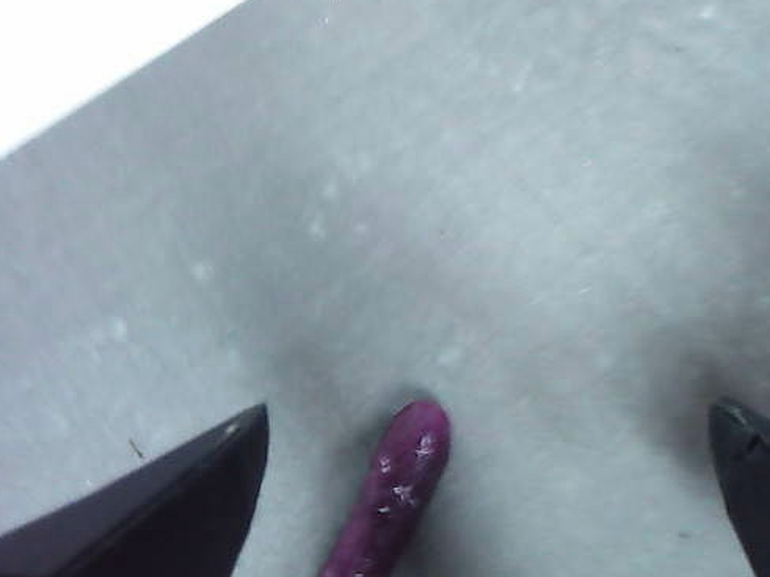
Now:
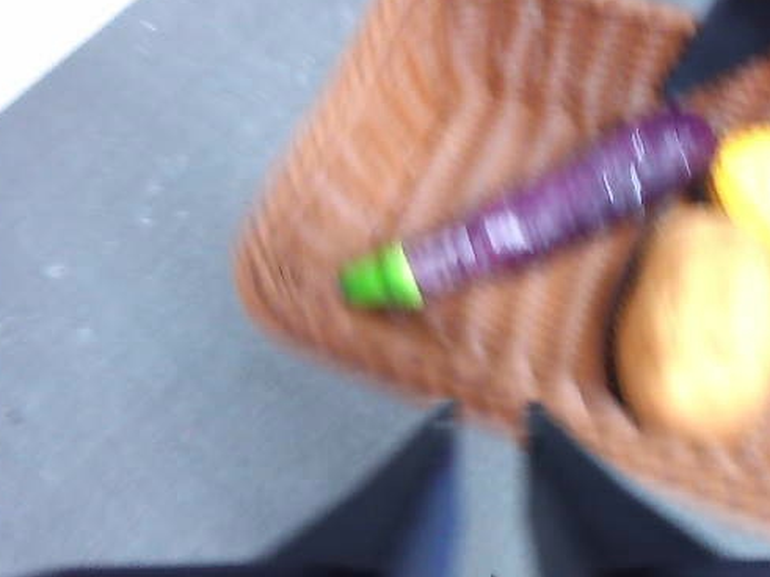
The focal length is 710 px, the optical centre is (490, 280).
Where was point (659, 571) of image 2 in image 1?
on the gripper
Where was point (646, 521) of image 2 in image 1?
on the gripper
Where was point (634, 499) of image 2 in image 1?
on the gripper
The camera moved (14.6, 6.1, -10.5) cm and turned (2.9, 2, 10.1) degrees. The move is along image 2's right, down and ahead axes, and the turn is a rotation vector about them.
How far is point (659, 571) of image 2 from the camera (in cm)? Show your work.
Same point in image 1: it moves with the camera, so can't triangulate
Estimated depth: about 6.2 cm
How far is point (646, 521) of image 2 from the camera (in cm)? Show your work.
Same point in image 1: it moves with the camera, so can't triangulate
Estimated depth: about 8.6 cm
